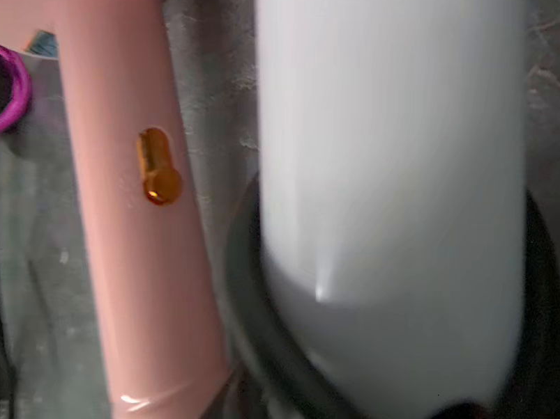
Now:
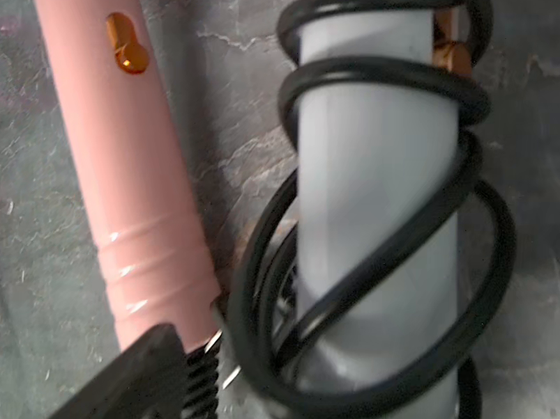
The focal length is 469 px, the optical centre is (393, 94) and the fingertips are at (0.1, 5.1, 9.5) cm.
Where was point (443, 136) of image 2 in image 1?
out of view
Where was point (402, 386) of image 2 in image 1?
out of view
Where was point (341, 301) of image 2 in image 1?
out of view
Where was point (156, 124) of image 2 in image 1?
[184, 265]
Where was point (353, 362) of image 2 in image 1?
out of view
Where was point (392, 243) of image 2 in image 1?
out of view
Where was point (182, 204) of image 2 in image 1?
[205, 364]
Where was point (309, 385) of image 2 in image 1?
out of view
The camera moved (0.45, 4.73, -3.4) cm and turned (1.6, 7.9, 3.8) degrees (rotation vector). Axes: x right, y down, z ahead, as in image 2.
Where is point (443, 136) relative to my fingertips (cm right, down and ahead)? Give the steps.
Same point in image 1: out of view, so can't triangulate
Depth ≈ 8.9 cm
Right of the camera = (x − centre x) × depth / focal length = (443 − 393) × 8.9 / 469 = 0.9 cm
Down from the camera = (y − centre y) × depth / focal length = (136 − 94) × 8.9 / 469 = 0.8 cm
From the fingertips = (right, down, depth) − fingertips = (0.9, 0.8, 8.9) − (0.1, 5.1, 9.5) = (0.8, -4.3, -0.6) cm
If I closed now, would that point be between the fingertips? no
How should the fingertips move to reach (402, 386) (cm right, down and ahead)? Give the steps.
Same point in image 1: out of view, so can't triangulate
Depth ≈ 8.0 cm
Right of the camera ≈ 0.1 cm
Down from the camera ≈ 4.7 cm
From the fingertips = (right, down, depth) − fingertips = (0.1, 4.7, 8.0) − (0.1, 5.1, 9.5) = (0.0, -0.4, -1.5) cm
If I closed now, would that point be between the fingertips? maybe
